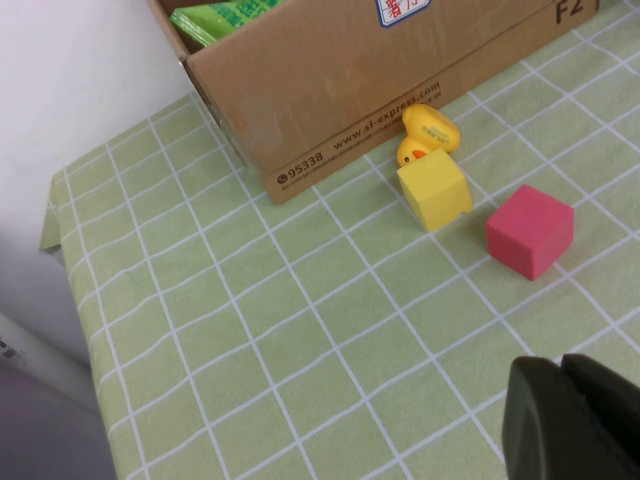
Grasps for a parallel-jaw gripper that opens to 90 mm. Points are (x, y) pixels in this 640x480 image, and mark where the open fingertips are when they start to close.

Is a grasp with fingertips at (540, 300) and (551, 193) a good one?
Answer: Yes

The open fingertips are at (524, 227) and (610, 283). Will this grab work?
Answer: No

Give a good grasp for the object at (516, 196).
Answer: [[479, 210], [600, 268]]

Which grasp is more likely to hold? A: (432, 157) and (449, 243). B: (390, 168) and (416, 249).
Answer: A

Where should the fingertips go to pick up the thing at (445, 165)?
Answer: [[398, 216], [473, 181]]

